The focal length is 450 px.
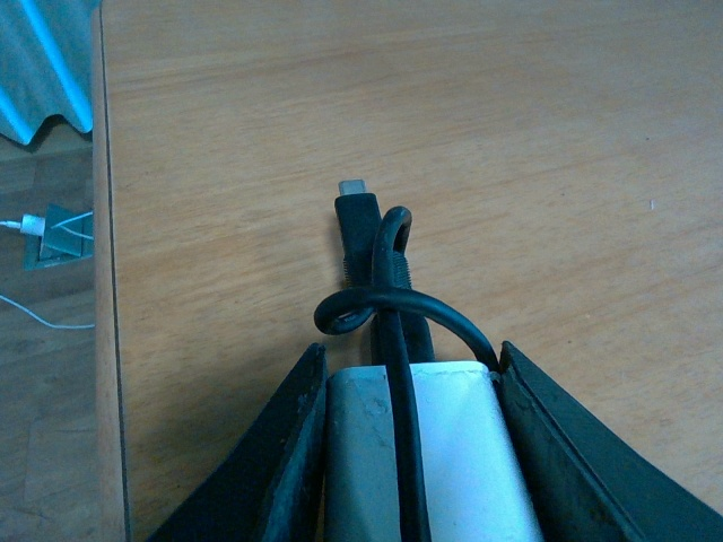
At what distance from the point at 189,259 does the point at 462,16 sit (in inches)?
10.70

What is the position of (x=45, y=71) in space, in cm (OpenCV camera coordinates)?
(-68.1, -44.5, 96.3)

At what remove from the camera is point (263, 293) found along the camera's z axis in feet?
0.47

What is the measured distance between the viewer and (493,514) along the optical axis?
0.07 meters

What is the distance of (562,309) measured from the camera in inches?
5.61

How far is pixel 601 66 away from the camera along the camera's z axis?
0.27m

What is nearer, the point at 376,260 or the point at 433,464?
the point at 433,464

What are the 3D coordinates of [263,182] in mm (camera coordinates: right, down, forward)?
(-39, -38, 179)

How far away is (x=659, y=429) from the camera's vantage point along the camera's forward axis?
11.8 centimetres

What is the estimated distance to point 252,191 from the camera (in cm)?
17.5

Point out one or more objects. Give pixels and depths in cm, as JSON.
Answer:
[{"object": "charger", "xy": [475, 464], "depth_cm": 7.6}]

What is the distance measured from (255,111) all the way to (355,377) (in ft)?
0.55

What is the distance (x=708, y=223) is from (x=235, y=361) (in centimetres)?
18.4

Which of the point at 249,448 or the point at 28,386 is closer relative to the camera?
the point at 249,448

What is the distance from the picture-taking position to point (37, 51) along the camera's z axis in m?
0.93

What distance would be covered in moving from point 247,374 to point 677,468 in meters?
0.11

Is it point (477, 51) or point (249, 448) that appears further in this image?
point (477, 51)

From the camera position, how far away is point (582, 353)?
132 mm
